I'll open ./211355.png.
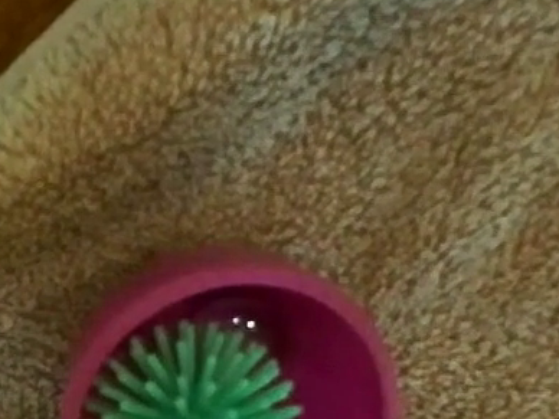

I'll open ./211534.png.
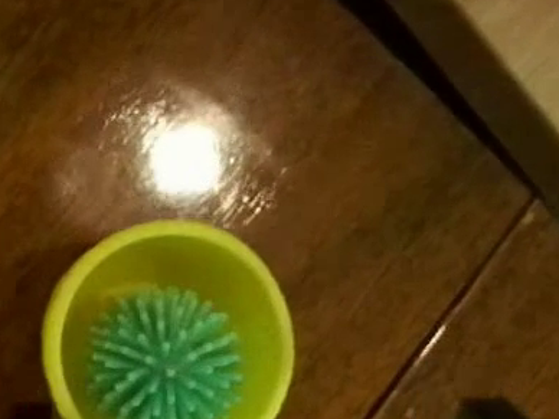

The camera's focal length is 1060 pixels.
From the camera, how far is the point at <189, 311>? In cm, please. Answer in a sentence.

The depth is 25.8 cm.

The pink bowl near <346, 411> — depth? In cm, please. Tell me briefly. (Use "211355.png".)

Roughly 18.9 cm.

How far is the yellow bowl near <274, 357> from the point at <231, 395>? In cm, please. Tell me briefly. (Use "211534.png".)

Looks like 1.4 cm.

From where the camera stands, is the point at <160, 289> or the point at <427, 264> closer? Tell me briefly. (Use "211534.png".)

The point at <160, 289>, by the look of it.

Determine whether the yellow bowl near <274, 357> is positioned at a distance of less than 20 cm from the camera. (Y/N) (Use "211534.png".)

N

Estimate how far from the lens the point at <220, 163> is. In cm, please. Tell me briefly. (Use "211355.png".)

Maybe 19.7 cm.

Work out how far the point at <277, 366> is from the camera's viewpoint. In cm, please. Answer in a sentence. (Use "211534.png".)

It's about 24.7 cm away.

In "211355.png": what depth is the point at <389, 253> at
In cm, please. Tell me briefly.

Roughly 21.4 cm.

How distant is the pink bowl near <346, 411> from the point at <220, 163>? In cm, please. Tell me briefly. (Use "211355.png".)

Approximately 5.0 cm.

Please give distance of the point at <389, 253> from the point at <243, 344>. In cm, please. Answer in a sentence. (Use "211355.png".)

It's about 4.1 cm.

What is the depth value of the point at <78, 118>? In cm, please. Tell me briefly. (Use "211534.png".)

Around 26.8 cm.

